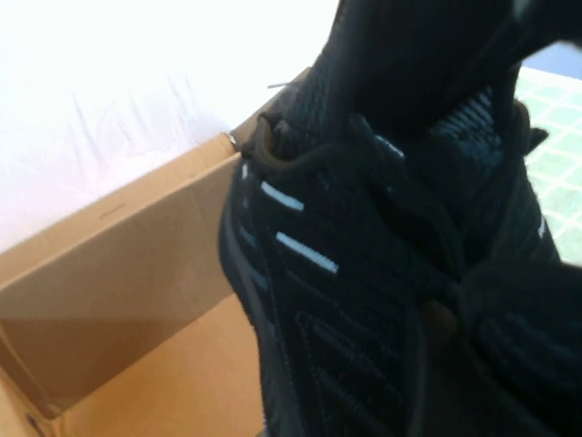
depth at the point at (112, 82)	54.1 cm
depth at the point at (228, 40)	60.7 cm
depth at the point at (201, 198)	44.3 cm
